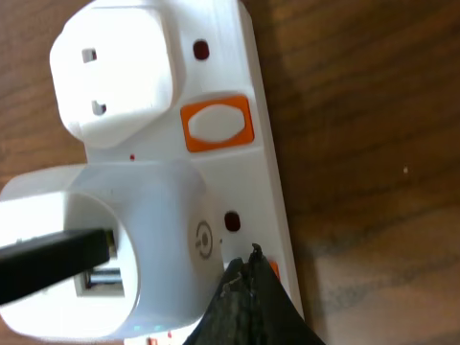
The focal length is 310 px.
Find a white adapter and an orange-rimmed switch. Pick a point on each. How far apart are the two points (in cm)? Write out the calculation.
White adapter: pixel (144, 295), depth: about 7.1 cm
Orange-rimmed switch: pixel (216, 119), depth: about 9.9 cm
Gap in the image plane: about 4.7 cm
Depth gap = 9.9 - 7.1 = 2.8 cm
Distance = sqrt(gap in the image plane^2 + depth gap^2) = sqrt(4.7^2 + 2.8^2) = 5.5 cm
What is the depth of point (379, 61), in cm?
10.3
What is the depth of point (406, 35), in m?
0.100
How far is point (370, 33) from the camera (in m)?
0.103
